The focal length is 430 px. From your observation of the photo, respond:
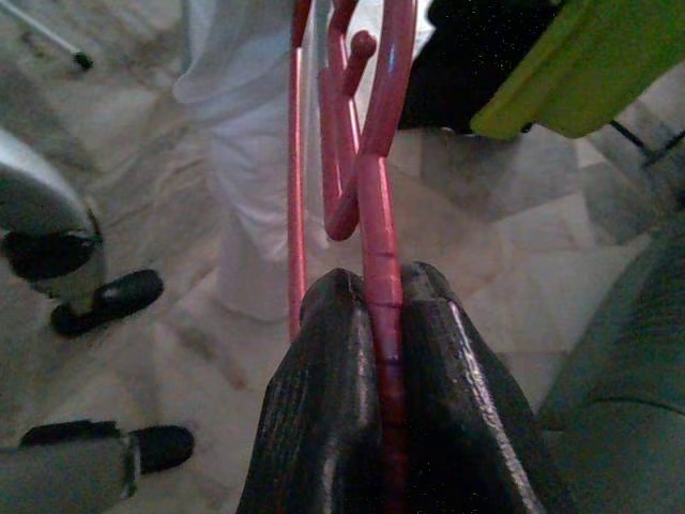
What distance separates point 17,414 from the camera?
0.680 m

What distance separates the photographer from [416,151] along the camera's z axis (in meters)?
1.015

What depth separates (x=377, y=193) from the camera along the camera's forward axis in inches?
3.40

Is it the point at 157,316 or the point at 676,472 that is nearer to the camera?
the point at 676,472

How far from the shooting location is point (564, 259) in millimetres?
949

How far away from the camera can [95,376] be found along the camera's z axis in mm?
717

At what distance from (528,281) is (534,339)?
4.97 inches

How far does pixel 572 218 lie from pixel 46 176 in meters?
1.008

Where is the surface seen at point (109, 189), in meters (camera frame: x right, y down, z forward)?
(-0.464, -0.129, 0.856)

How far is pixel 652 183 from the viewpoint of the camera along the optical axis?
1060 millimetres

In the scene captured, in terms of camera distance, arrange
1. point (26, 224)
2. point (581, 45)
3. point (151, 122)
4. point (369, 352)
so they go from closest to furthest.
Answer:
point (369, 352) < point (26, 224) < point (581, 45) < point (151, 122)

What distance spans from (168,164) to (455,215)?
62.9cm

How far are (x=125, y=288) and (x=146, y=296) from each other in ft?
0.119

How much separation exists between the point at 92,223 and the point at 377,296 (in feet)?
1.630

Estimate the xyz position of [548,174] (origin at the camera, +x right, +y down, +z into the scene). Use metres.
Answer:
(0.506, -0.193, 1.038)

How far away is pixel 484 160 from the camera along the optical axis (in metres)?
1.031

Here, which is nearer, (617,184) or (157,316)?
(157,316)

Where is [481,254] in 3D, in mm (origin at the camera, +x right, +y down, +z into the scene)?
(305, 3, 933)

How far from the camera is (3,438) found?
0.663 meters

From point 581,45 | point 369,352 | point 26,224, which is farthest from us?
point 581,45

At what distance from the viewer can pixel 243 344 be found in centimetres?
77.4

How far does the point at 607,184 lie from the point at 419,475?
46.93 inches

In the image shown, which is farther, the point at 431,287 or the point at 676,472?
the point at 676,472
